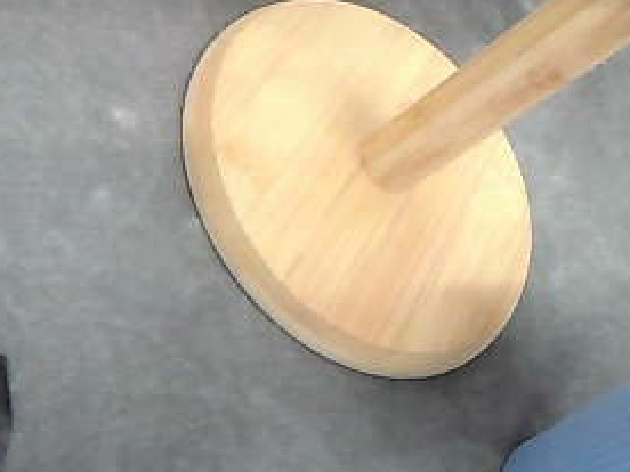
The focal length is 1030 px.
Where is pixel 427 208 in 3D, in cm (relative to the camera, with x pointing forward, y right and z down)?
(38.7, 4.2, -1.0)

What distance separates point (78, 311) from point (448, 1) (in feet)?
0.804

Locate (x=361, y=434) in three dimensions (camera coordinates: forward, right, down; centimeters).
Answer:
(34.9, 1.5, 6.5)

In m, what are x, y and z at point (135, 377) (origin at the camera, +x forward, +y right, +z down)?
(0.313, -0.053, 0.041)

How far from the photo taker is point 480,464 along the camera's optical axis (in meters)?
0.371

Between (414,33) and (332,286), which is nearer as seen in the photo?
(332,286)

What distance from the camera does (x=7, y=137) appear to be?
32.1 cm

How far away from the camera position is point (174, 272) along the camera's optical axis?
33.4 centimetres

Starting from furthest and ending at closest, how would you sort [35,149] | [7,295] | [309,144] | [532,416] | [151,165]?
[532,416] > [309,144] > [151,165] > [35,149] > [7,295]

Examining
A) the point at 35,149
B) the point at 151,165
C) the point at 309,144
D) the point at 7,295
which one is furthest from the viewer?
the point at 309,144

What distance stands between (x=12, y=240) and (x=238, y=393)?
0.083 m

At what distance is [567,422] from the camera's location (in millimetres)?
354

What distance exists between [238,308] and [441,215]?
0.093 metres

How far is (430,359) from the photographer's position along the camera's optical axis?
362 mm

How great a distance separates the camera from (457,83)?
0.343 m

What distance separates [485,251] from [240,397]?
0.389 feet

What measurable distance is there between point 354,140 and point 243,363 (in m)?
0.097

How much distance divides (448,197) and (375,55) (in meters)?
0.064

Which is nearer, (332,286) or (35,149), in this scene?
(35,149)

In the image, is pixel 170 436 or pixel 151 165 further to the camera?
pixel 151 165

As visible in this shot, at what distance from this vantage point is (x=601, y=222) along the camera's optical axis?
46.4 cm

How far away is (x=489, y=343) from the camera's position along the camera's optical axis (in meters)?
0.395

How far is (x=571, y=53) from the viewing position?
0.308 metres
